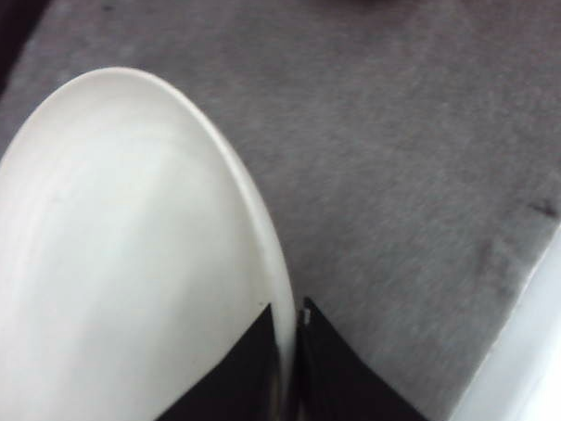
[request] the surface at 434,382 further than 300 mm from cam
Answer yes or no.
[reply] No
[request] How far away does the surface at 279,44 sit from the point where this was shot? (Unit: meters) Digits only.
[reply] 0.212
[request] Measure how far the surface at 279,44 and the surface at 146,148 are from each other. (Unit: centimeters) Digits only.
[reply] 8.6
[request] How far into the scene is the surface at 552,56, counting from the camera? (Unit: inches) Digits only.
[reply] 6.8
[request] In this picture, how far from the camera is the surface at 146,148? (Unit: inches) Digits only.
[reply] 7.2
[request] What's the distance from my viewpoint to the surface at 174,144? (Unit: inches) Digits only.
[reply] 6.7
